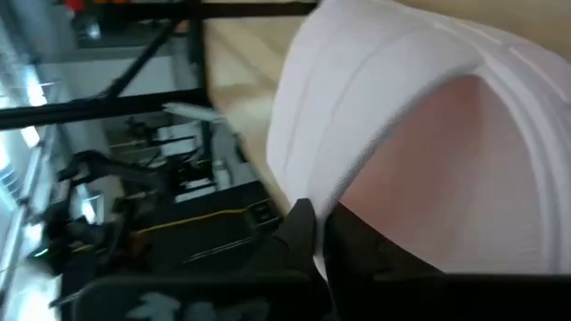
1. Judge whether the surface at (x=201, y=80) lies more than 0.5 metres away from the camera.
Yes.
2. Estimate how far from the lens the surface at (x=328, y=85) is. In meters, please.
Approx. 0.12 metres.
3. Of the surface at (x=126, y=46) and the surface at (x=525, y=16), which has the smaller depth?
The surface at (x=525, y=16).
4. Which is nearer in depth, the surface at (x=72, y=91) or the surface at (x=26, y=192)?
The surface at (x=26, y=192).
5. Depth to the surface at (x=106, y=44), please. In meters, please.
Approx. 4.40 metres.
